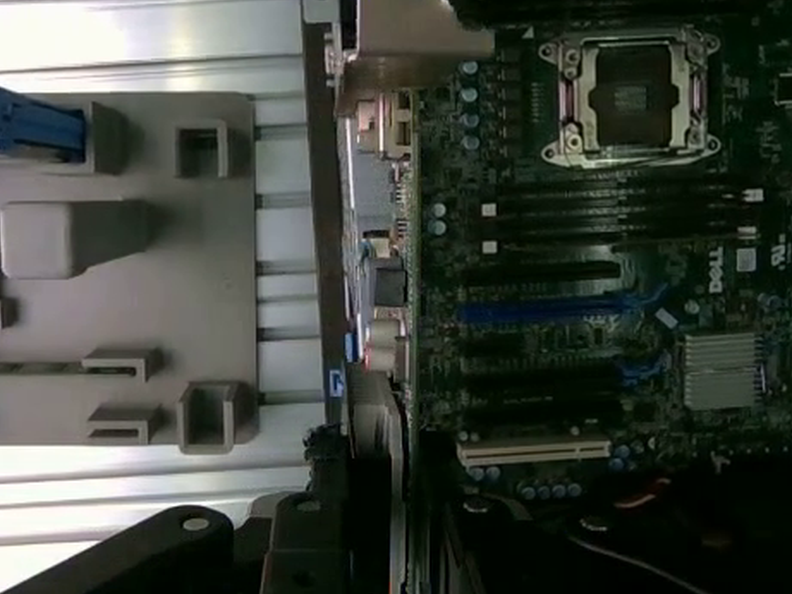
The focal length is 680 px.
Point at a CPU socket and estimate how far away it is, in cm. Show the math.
Location: (631, 88)
Edge pixels: (559, 100), (706, 95)
Size in pixels = √((706 − 559)² + (100 − 95)²) = 147 px
True size ≈ 8.3 cm
Depth = focal length × true size / size in pixels = 680 × 8.3 / 147 = 38.4 cm
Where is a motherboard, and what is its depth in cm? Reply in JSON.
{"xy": [639, 201], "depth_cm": 38.1}
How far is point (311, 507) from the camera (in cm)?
11.1
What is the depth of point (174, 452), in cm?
41.3
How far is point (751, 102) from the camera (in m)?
0.378
